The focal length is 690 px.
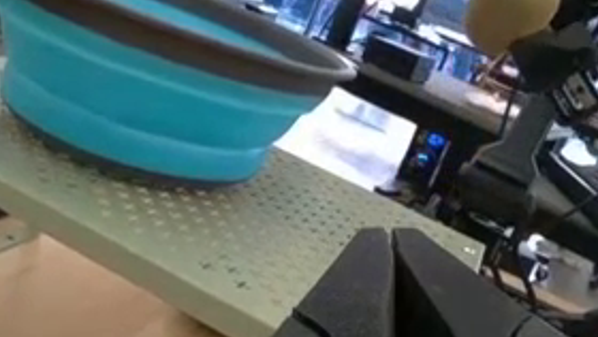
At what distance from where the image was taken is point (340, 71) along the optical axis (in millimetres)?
340

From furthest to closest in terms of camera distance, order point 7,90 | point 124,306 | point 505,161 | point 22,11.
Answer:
point 505,161
point 124,306
point 7,90
point 22,11

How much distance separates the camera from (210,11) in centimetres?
45.0

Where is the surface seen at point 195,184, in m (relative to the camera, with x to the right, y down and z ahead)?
(-0.050, 0.007, 0.337)

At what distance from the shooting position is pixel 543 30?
481 mm

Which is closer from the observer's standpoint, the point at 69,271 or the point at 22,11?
the point at 22,11

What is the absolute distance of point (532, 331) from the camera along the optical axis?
0.231 ft

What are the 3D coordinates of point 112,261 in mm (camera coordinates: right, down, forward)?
(-70, 35, 266)

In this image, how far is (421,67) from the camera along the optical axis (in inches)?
52.49

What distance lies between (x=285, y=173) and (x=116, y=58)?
0.552ft

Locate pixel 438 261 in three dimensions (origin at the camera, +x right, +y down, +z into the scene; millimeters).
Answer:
(19, 12, 91)

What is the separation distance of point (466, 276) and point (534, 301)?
0.771m

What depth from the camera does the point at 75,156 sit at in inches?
12.48

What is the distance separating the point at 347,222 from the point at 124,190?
13.1cm

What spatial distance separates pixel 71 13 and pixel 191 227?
0.331 ft

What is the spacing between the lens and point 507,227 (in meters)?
0.766

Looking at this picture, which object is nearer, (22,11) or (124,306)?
(22,11)

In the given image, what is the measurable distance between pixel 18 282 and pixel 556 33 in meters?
0.422

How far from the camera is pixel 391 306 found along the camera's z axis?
8.1 centimetres

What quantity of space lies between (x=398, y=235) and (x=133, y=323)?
42.8 centimetres

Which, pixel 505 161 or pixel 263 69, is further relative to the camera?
pixel 505 161

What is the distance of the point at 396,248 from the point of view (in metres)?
0.097

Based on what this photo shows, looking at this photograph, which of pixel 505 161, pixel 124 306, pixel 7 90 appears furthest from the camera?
pixel 505 161
